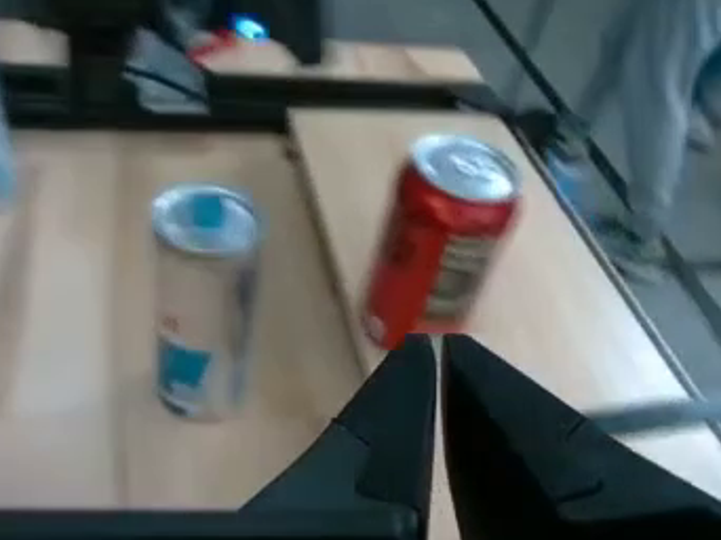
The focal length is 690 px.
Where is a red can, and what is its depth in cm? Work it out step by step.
Position in the image: (456, 203)
Endpoints: (383, 230), (489, 260)
Apparent size = sqrt((489 - 383)^2 + (260 - 230)^2) = 110 px
Actual size: about 5.6 cm
Depth = focal length * actual size / apparent size = 690 * 5.6 / 110 = 35.1 cm
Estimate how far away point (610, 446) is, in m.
0.069
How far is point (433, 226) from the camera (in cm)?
32.9
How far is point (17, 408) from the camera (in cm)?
37.7
